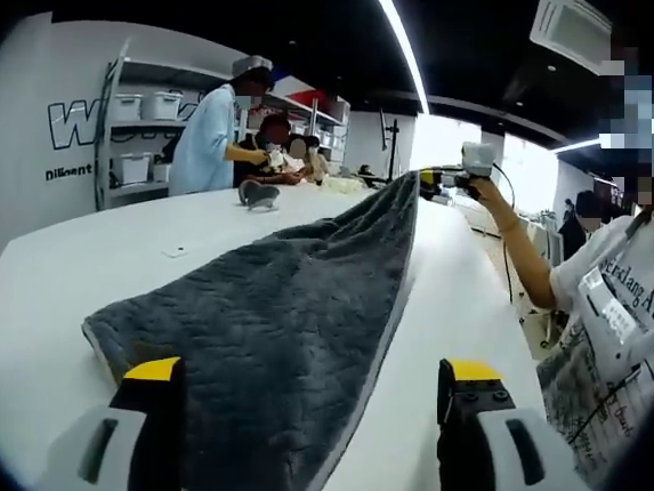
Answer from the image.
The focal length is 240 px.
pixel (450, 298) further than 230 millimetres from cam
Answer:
Yes
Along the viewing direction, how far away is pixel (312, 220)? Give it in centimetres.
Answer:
67.9
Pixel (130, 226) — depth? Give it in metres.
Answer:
0.468
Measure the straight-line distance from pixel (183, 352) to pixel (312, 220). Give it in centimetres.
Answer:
54.5
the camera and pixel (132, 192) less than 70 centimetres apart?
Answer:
No
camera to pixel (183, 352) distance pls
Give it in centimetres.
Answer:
16.5
